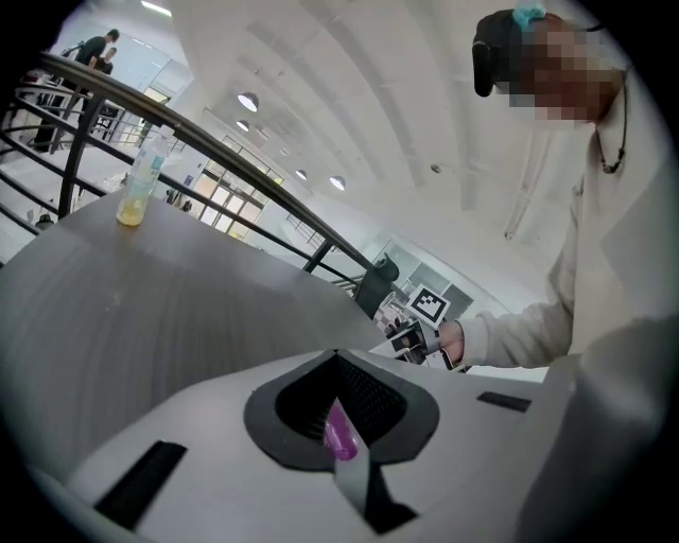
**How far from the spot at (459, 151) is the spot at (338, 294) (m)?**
Approx. 3.13 meters.

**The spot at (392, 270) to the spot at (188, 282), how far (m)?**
Approx. 1.30 meters.

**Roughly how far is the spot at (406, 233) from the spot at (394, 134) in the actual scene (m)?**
Approx. 2.43 meters.

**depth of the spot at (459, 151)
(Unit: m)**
Approx. 1.92 meters.

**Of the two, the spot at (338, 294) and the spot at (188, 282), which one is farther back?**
The spot at (338, 294).

